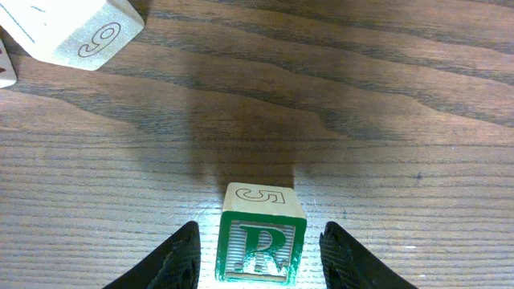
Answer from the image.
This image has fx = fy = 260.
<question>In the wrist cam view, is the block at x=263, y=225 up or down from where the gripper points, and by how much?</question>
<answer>up 0.009 m</answer>
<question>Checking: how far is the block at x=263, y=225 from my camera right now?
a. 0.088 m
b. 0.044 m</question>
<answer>a</answer>
